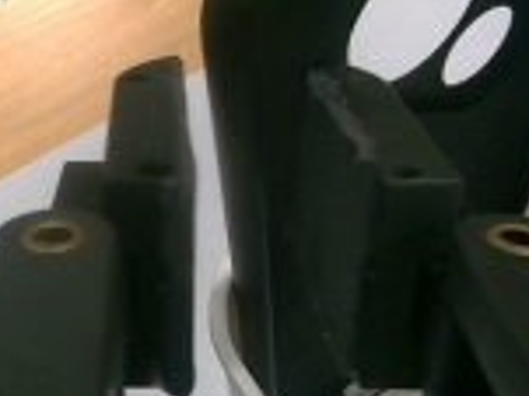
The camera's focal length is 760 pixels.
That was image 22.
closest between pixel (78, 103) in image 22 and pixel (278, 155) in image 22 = Pixel (278, 155) in image 22.
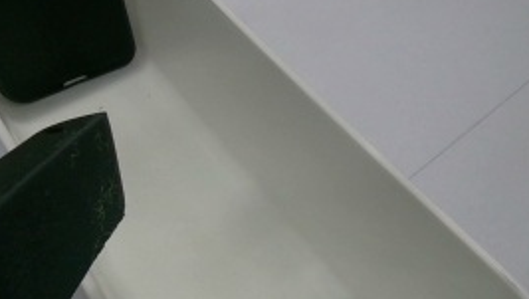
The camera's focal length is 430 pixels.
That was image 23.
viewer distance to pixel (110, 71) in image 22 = 31.5 centimeters.
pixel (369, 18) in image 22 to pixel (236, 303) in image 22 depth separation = 16.5 centimeters.
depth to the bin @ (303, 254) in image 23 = 21.5 centimeters.
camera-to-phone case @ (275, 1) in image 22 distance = 9.4 centimeters.
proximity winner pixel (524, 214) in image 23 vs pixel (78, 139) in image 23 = Pixel (78, 139) in image 23.
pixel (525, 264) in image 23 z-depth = 22.2 centimeters.
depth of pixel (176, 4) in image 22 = 33.4 centimeters.
